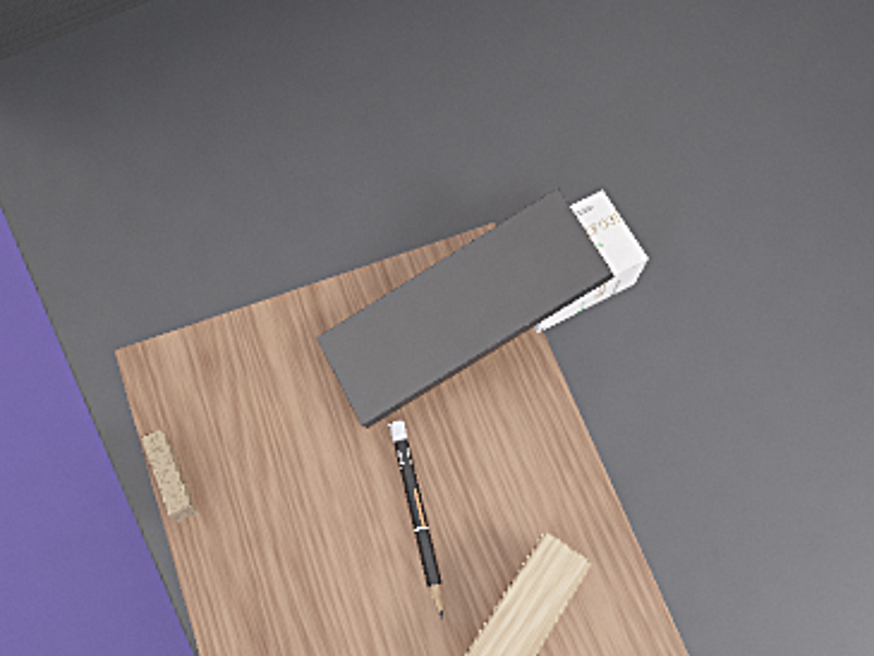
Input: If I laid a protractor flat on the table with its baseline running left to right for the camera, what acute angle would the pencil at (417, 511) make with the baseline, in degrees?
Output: 76°
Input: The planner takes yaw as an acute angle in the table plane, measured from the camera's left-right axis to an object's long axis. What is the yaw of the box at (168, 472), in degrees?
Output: 65°
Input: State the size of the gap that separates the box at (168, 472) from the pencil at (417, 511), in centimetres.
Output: 12.8 centimetres
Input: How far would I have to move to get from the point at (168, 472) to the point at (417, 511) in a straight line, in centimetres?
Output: 15.5 centimetres
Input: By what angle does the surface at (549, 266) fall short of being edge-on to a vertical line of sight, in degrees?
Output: 72°
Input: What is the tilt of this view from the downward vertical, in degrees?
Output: 20°
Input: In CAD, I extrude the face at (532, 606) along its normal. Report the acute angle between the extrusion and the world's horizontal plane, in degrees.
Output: 90°
